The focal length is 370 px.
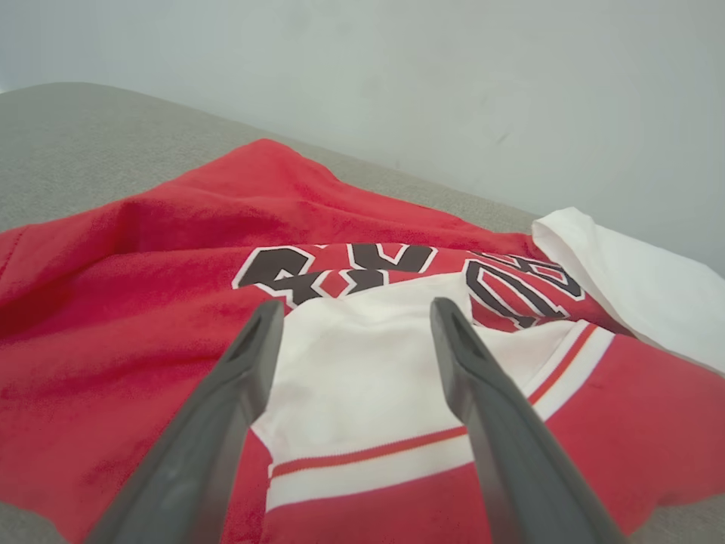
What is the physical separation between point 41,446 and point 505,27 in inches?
19.36

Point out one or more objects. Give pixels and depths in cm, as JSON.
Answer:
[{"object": "white sleeve", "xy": [353, 363], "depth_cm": 15.8}]

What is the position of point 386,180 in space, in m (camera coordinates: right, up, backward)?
(0.022, 0.082, -0.343)

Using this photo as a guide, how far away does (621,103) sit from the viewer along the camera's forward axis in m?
0.379

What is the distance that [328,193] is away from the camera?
274mm

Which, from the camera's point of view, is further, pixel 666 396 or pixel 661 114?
pixel 661 114

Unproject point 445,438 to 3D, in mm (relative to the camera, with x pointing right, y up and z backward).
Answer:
(32, -64, -138)

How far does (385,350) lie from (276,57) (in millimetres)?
501

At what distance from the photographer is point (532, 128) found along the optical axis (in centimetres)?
43.1

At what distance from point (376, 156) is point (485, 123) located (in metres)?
0.154

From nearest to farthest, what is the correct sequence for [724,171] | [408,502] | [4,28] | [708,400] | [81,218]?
[408,502], [708,400], [81,218], [724,171], [4,28]

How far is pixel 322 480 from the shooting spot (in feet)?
0.416

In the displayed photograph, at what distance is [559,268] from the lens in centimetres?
20.8

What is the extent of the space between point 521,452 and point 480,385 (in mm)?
17

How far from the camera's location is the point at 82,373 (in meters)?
0.154

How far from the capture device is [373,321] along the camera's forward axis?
16.8cm

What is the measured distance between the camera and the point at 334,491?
0.124m

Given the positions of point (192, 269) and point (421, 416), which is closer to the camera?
point (421, 416)
